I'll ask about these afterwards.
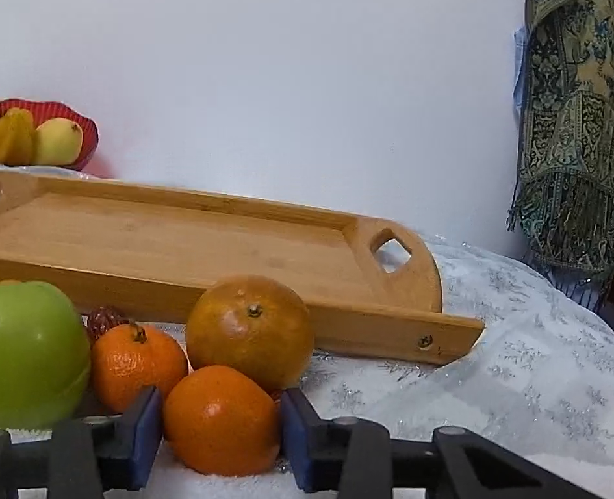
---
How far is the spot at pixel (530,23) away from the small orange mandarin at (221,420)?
866 millimetres
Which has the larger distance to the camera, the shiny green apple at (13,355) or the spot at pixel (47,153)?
The spot at pixel (47,153)
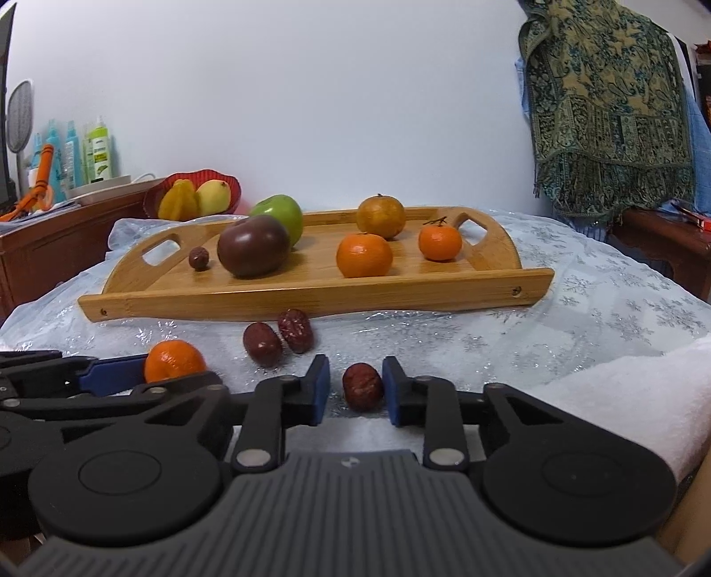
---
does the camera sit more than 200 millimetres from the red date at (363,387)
No
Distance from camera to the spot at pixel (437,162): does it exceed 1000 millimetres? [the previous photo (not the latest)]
No
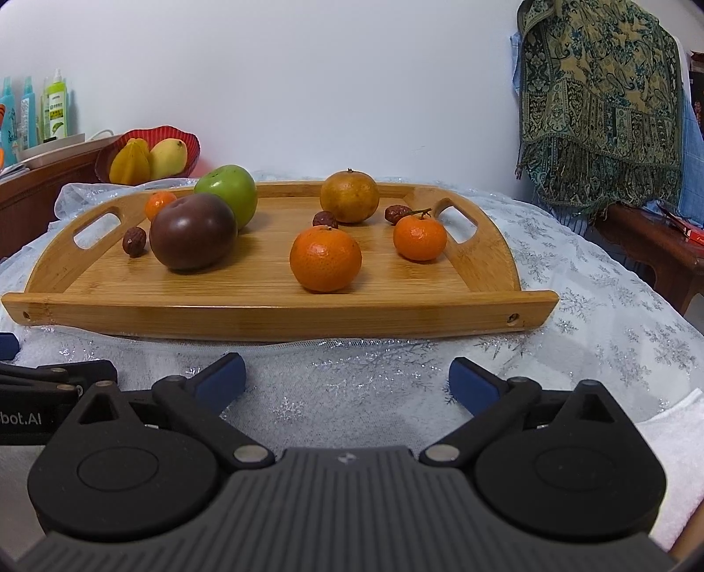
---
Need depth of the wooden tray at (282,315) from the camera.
158 millimetres
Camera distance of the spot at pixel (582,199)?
563 millimetres
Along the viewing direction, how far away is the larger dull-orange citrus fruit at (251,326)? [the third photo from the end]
180 millimetres
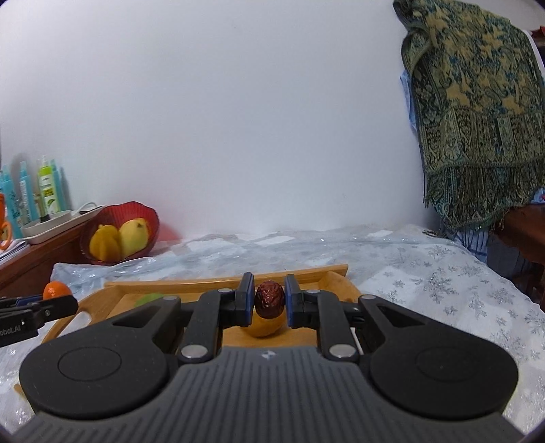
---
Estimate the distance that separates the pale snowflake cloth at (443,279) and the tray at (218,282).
325 millimetres
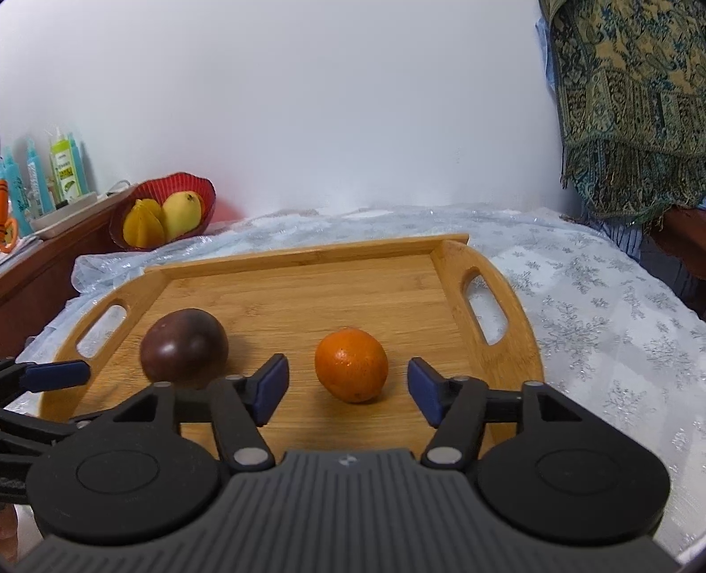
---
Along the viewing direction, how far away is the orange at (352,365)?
161 millimetres
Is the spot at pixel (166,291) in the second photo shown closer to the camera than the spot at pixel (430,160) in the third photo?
Yes
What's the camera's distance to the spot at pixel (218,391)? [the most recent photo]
88 millimetres
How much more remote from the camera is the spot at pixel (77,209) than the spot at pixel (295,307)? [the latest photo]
169 millimetres
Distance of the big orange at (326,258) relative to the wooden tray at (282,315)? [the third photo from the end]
45 millimetres
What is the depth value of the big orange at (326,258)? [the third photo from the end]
185 millimetres
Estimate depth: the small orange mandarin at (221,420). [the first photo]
124 millimetres
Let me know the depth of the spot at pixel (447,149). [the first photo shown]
807 millimetres
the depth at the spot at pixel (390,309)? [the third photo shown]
160 millimetres
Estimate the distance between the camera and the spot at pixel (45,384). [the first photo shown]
134 millimetres
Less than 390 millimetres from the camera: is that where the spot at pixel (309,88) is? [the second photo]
No
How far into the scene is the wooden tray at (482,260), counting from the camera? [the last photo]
251 millimetres
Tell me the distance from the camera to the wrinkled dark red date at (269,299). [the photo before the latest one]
123 millimetres
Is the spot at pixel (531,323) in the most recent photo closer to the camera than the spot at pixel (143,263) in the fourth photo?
Yes
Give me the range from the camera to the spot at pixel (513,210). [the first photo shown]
761 millimetres
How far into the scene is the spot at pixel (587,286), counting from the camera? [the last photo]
273 millimetres
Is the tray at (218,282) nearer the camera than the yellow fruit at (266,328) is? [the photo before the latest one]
No
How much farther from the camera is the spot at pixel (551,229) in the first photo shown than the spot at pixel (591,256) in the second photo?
334 millimetres
